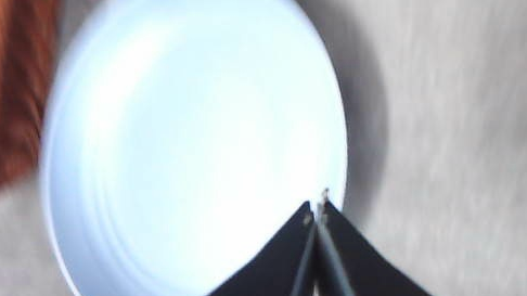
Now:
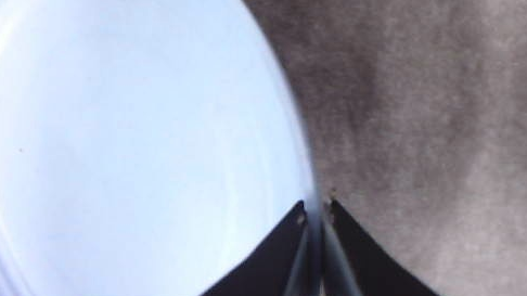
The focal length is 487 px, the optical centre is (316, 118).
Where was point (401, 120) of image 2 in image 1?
[374, 122]
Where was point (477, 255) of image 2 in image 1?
[440, 235]
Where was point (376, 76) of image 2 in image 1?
[353, 85]
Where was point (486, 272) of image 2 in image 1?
[447, 249]
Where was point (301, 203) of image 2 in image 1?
on the gripper
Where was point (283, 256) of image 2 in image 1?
on the gripper
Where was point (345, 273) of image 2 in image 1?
on the gripper
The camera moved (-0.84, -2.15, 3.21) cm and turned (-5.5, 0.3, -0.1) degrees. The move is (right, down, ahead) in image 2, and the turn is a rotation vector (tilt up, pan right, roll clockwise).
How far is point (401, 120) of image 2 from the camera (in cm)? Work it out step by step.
In image 1: (374, 122)
Lens distortion: small
Corrected for the turn = (374, 122) rotated by (5.5, -0.3, 0.1) degrees = (372, 75)
Shift in y = 75 - 120 = -45 px
Pixels from centre = 75 - 118 = -43 px
Depth = (focal length * move down - pixels from centre * move ahead) / shift = (487 * (-2.15) - (-43) * 3.21) / (-45) = (-1047.05 - (-138.03)) / (-45) = -909.02 / (-45) = 20.2 cm
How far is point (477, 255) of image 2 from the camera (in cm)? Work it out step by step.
In image 1: (440, 235)
Lens distortion: small
Corrected for the turn = (440, 235) rotated by (5.5, -0.3, 0.1) degrees = (435, 187)
Shift in y = 187 - 255 = -68 px
Pixels from centre = 187 - 118 = 69 px
Depth = (focal length * move down - pixels from centre * move ahead) / shift = (487 * (-2.15) - 69 * 3.21) / (-68) = (-1047.05 - 221.49) / (-68) = -1268.54 / (-68) = 18.7 cm
